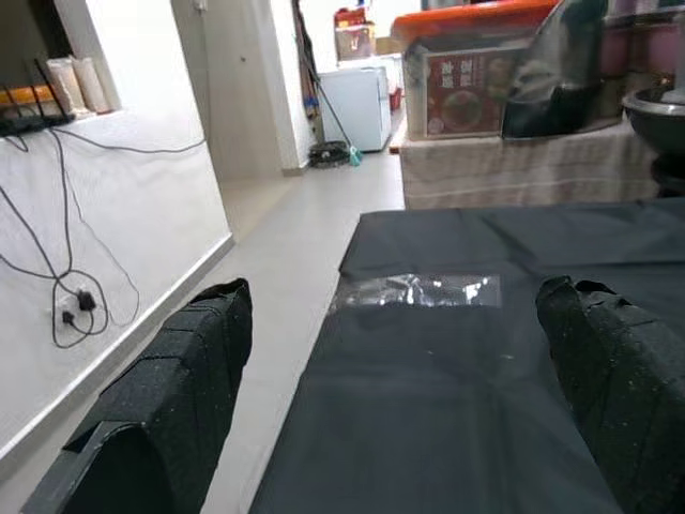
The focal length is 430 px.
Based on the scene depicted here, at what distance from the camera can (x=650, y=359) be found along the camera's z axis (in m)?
0.07

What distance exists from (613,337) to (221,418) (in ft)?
0.24

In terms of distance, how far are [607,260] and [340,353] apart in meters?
0.29

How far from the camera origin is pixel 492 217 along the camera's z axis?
1.926 feet

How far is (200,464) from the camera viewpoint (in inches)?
2.93

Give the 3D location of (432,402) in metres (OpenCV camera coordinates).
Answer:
(0.061, 0.105, 0.306)

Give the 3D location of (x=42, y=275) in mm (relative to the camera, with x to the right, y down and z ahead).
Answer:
(-891, 65, 1261)

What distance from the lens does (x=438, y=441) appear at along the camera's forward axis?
277mm

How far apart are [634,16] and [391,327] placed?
3.204 ft

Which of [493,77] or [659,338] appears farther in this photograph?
[493,77]

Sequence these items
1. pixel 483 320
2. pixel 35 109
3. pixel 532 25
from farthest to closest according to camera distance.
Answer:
1. pixel 35 109
2. pixel 532 25
3. pixel 483 320

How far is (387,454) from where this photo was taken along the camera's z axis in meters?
0.27

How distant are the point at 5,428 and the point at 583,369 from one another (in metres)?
1.51

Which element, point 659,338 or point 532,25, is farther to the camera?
point 532,25

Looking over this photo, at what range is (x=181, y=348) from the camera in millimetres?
73

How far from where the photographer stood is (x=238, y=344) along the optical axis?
3.71 inches

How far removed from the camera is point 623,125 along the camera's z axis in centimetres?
97.6

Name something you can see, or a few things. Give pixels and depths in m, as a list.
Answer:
- cloth (471, 354): 0.345 m
